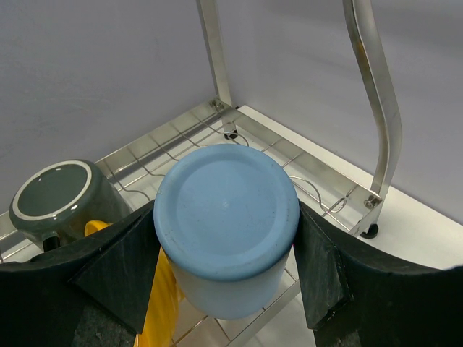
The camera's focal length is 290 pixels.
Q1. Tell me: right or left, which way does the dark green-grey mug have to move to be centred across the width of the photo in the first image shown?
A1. right

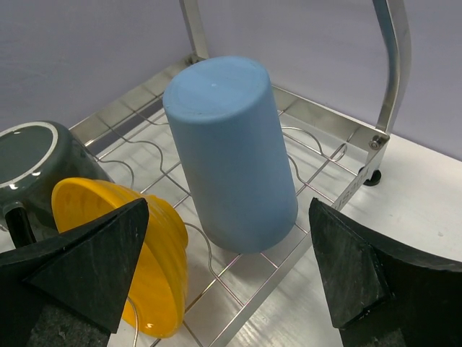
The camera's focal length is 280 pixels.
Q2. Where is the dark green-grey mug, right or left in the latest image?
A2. left

